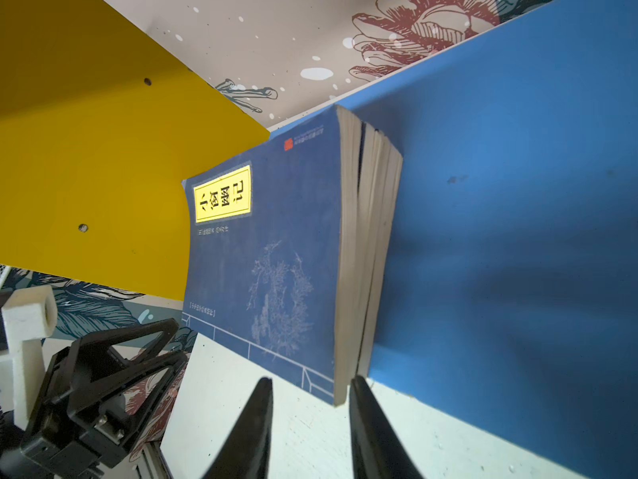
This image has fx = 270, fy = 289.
Which is further into the scene, point (21,198) or point (337,432)? point (337,432)
is the camera less than 0.9 meters away from point (299,54)
(Y/N) Y.
Please report the distance between the lens and point (99,306). In m, please. Leave out the unit. 0.515
What's the depth of point (21,210) in this frame? In m, please. Leave out the unit. 0.175
